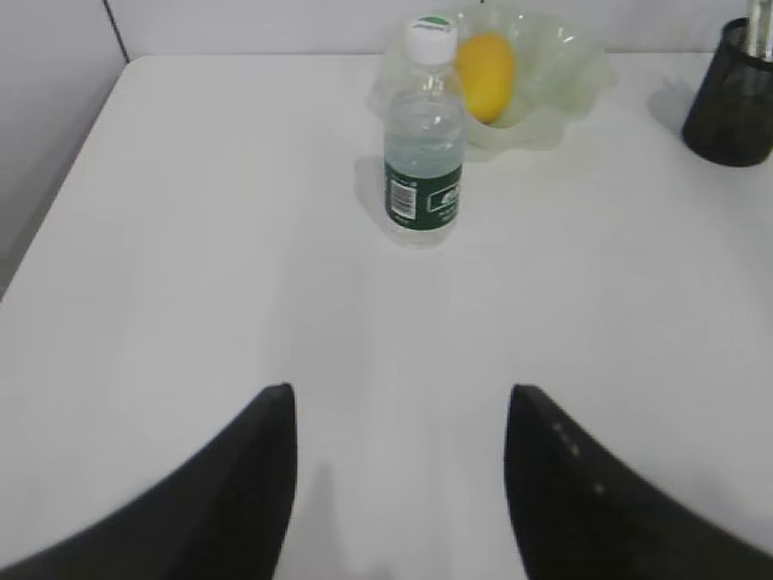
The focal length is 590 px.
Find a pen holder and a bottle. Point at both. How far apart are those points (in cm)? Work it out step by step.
Pen holder: at (728, 127), depth ≈ 51.6 cm
Bottle: at (425, 138), depth ≈ 39.9 cm
Gap in the image plane ≈ 27.0 cm
Depth gap = 51.6 - 39.9 = 11.7 cm
Total distance = √(gap in the image plane² + depth gap²) = √(27.0² + 11.7²) = 29.4 cm
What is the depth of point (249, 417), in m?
0.101
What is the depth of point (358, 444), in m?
0.368
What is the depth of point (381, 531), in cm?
33.5
